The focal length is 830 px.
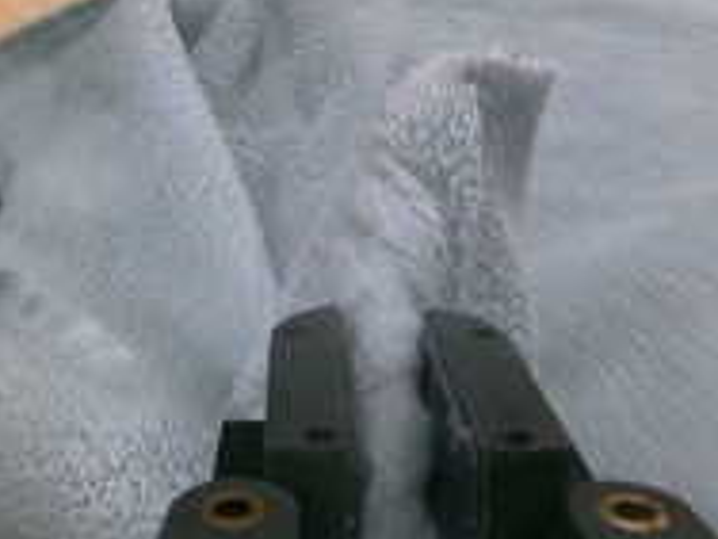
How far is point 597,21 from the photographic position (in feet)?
0.939

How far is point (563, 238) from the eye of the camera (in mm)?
217

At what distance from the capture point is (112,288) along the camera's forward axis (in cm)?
19.8

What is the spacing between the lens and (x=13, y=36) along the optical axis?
28.6 cm

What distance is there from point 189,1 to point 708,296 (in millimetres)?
190

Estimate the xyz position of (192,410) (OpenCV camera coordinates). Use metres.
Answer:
(-0.036, 0.030, 0.175)

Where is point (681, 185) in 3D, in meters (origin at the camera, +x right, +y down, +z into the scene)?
(0.087, -0.022, 0.231)

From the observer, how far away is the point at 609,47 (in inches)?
10.89

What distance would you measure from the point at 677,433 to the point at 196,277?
112 mm

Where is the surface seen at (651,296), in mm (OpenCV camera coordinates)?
(69, 7, 202)

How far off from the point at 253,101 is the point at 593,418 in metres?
0.143

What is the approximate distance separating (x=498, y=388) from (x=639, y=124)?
18.4 cm

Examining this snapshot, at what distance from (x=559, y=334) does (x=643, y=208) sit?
0.172ft

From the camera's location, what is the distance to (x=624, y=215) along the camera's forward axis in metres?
0.223

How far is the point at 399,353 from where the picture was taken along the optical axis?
111 millimetres

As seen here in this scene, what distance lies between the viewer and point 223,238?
0.199 metres

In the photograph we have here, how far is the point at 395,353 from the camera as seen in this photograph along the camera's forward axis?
0.112 meters

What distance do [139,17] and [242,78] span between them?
0.127 ft
